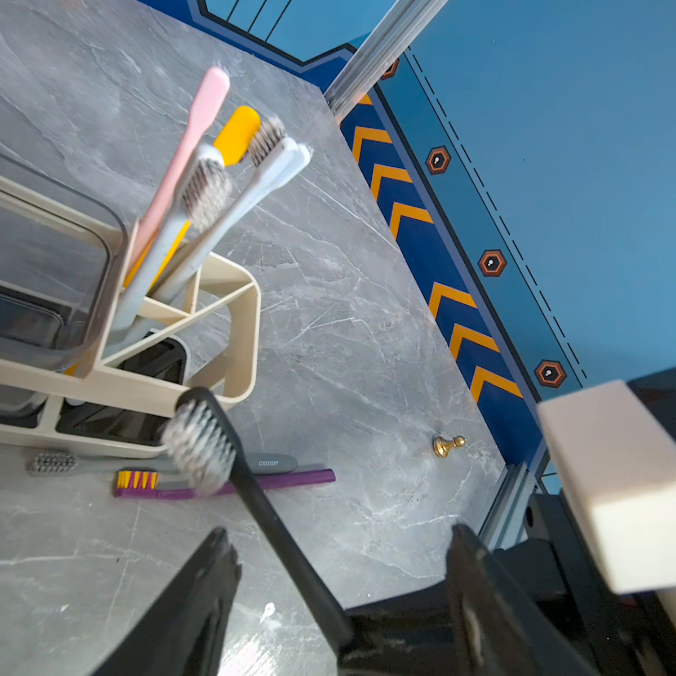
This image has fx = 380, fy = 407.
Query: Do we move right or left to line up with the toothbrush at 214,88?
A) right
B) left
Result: B) left
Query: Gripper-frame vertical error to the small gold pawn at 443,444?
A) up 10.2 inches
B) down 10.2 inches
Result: B) down 10.2 inches
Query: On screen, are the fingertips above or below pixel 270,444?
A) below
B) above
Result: A) below
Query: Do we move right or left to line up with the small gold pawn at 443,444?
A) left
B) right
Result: B) right
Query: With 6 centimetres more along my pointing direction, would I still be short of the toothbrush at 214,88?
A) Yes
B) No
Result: A) Yes
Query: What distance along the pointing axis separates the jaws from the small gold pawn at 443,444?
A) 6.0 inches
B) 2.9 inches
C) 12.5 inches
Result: C) 12.5 inches
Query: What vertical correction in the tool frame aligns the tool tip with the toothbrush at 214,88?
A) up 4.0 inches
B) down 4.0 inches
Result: A) up 4.0 inches
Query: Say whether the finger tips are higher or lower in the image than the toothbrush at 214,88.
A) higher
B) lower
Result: B) lower
